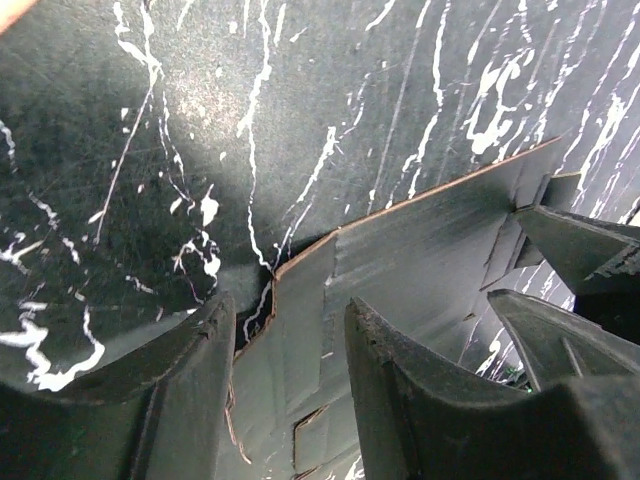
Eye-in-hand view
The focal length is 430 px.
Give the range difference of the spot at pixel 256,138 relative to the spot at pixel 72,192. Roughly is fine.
24 mm more distance.
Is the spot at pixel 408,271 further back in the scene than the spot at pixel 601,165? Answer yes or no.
no
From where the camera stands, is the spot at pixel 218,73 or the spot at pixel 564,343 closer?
The spot at pixel 218,73 sits closer.
